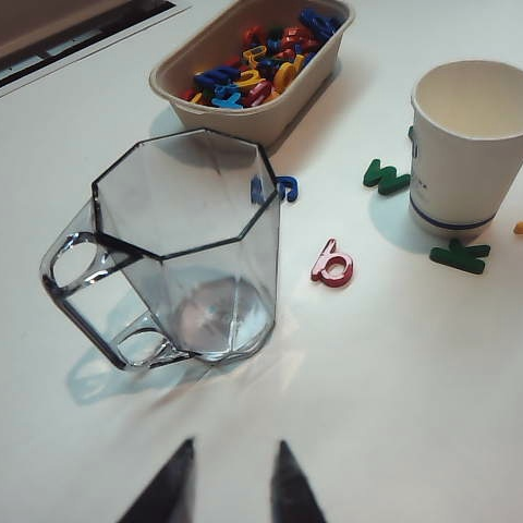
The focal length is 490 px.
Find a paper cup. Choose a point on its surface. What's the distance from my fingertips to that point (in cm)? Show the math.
Where the fingertips would meet: pixel (234, 461), depth ≈ 9.5 cm
Paper cup: pixel (474, 143), depth ≈ 24.7 cm
Forward = object depth - fingertip depth = 24.7 - 9.5 = 15.2 cm
Right of the fingertips ≈ 10.4 cm
Down from the fingertips ≈ -9.7 cm
Distance = √(forward² + right² + down²) = √(15.2² + 10.4² + (-9.7)²) = 20.8 cm
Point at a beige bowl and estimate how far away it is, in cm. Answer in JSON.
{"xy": [283, 114], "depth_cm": 36.3}
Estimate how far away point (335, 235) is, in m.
0.323
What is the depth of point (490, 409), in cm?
24.4
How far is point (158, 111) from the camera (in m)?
0.426
